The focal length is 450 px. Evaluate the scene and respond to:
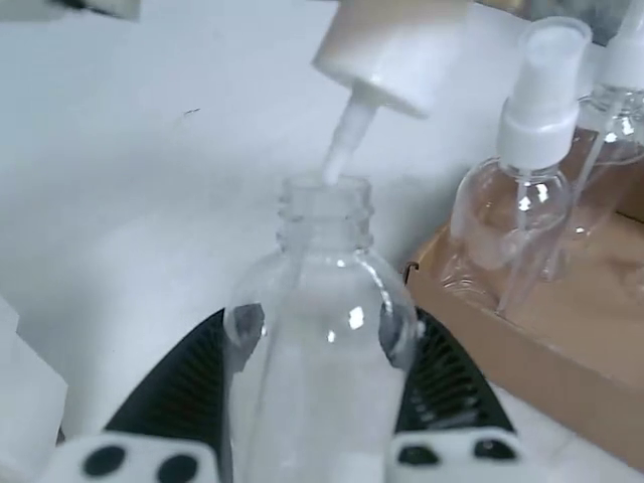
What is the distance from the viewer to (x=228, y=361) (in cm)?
10.4

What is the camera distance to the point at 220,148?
326 millimetres

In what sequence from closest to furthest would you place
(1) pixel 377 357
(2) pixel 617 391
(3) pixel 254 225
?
(1) pixel 377 357, (2) pixel 617 391, (3) pixel 254 225

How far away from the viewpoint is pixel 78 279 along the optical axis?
253 millimetres

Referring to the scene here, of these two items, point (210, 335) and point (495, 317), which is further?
point (495, 317)

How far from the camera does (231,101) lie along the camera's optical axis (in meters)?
0.36

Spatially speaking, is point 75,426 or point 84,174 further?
point 84,174

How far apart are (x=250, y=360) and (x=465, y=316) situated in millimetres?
120

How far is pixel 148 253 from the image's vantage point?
266mm

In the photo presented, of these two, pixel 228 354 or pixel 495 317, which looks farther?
pixel 495 317

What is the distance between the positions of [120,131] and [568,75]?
303 mm

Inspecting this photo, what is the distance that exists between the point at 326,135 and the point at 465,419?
27.0 cm

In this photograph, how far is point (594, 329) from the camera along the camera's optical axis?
23.2 cm

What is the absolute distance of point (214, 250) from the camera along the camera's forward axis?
26.6 centimetres

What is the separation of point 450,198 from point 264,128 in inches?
5.76

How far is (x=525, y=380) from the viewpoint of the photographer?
199 mm

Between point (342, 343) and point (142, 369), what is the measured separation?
0.16m

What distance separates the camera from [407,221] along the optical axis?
27.5 cm

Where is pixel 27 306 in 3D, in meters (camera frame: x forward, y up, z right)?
(0.242, -0.034, -0.162)

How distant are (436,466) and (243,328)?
0.05 metres

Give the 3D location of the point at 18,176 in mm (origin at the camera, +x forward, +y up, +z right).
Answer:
(298, 43, -205)

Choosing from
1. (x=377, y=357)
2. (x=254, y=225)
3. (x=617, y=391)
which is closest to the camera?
(x=377, y=357)

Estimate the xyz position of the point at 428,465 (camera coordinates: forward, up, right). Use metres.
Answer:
(0.073, -0.036, 0.015)
